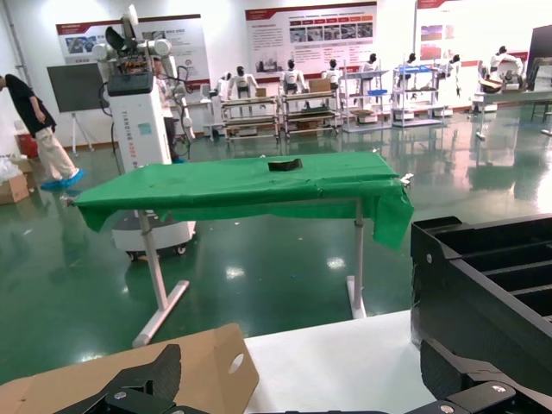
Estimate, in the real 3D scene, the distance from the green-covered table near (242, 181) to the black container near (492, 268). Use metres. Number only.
0.98
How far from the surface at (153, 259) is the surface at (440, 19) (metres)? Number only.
6.85
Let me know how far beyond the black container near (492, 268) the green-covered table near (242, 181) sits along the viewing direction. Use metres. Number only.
0.89
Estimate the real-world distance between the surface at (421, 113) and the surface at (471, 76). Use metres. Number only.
1.28
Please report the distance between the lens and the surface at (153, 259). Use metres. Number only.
1.60
